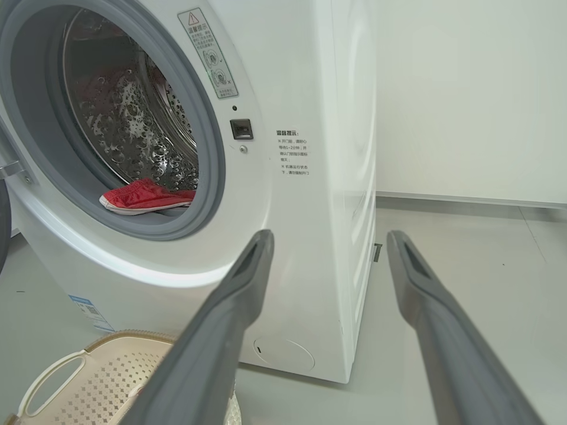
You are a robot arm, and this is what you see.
Query: The surface at (420, 268) vs the surface at (512, 269), which is nearer the lens?
Result: I'd say the surface at (420, 268).
Query: Depth ordering question: the surface at (81, 112) in front of the surface at (566, 78) relative to the camera? Answer yes or no.
Result: yes
Query: the camera and the surface at (258, 405) more than 100 cm apart? Answer yes or no.
Result: no
Query: Find the depth of the surface at (375, 266). I need it in centimeters.
Result: About 73.8 cm.
Query: Say the depth of the surface at (464, 144). I need it in centimeters.
Result: 73.3 cm or so.
